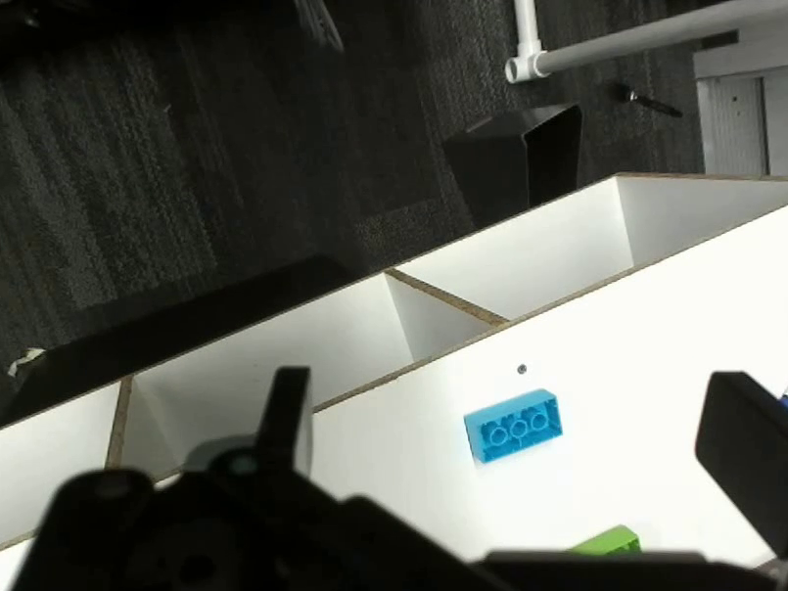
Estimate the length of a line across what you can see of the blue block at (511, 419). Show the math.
Actual size ≈ 3.7 cm
Opposite edges: (505, 402), (522, 449)
Size in the image = √((522 - 505)² + (449 - 402)²) = 50 px
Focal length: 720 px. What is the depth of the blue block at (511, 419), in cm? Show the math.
Distance from the camera = focal length × actual size / size in the image = 720 × 3.7 / 50 = 53.3 cm
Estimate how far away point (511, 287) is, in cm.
83.5
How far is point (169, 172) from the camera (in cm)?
116.7
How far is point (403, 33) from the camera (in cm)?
120.2
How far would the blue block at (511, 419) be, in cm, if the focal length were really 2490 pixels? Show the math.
Distance from the camera = focal length × actual size / size in the image = 2490 × 3.7 / 50 = 184.3 cm
